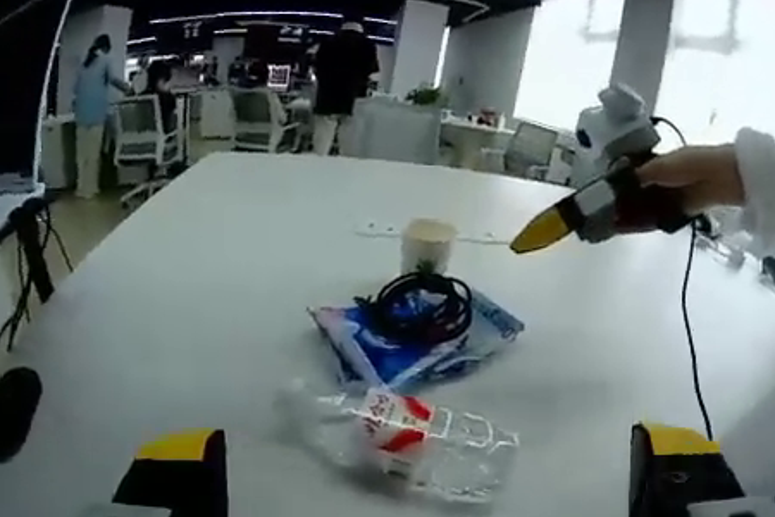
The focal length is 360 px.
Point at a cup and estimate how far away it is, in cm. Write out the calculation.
Pixel: (426, 240)
Edges: (402, 246), (452, 246)
Apparent span = 452 − 402 = 50 px
Actual span ≈ 6.1 cm
Depth = focal length × actual span ÷ apparent span = 360 × 6.1 ÷ 50 = 43.9 cm
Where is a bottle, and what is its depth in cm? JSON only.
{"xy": [445, 452], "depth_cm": 21.3}
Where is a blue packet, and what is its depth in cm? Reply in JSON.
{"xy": [372, 361], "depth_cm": 30.8}
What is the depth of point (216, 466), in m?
0.076
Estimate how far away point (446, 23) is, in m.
5.249
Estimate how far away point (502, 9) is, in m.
4.512
